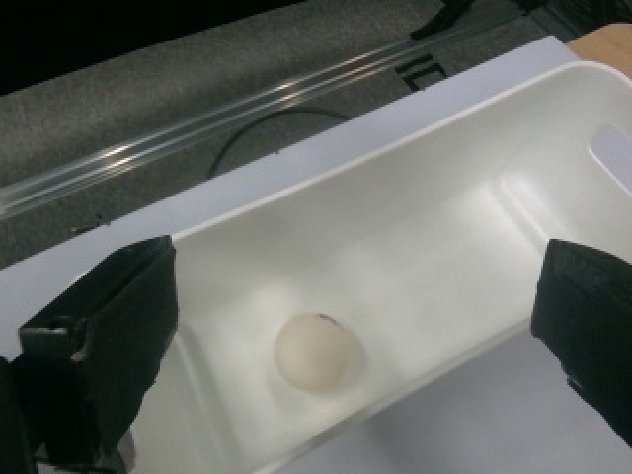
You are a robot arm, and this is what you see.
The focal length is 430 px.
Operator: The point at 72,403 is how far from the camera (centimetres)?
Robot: About 6.2 cm
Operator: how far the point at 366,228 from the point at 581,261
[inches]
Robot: About 7.2 in
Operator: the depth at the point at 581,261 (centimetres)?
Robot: About 7.7 cm
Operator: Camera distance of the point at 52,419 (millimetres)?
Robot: About 63 mm
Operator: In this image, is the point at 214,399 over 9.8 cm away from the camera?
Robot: Yes
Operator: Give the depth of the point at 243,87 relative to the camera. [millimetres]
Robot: About 1212 mm
